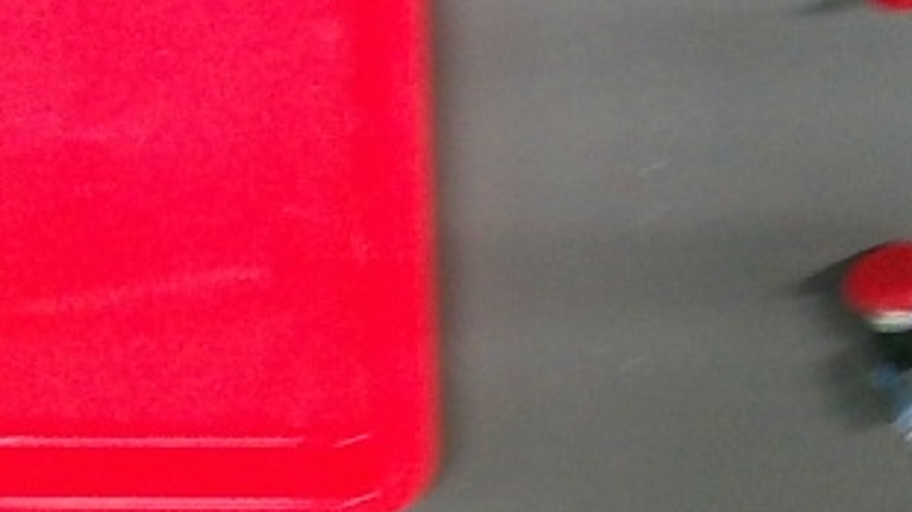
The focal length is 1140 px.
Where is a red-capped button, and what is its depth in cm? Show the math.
Location: (898, 286)
Opposite edges: (900, 242), (900, 325)
Apparent size = 325 - 242 = 83 px
Actual size ≈ 3.2 cm
Distance from the camera = focal length * actual size / apparent size = 1140 * 3.2 / 83 = 44.0 cm
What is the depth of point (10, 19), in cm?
42.4
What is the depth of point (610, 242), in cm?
44.6
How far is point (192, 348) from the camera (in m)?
0.47
